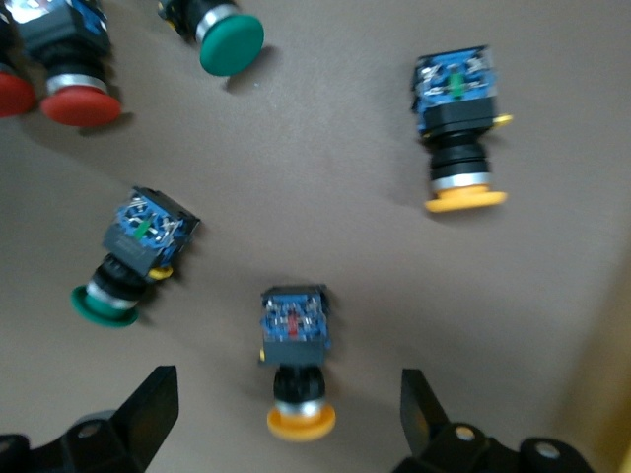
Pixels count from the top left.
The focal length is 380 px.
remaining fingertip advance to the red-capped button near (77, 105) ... 2.0 inches
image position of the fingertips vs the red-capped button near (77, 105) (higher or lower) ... Lower
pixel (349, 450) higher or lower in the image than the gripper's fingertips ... Lower
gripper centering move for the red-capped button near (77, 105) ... Left by 4.6 inches, up by 4.9 inches
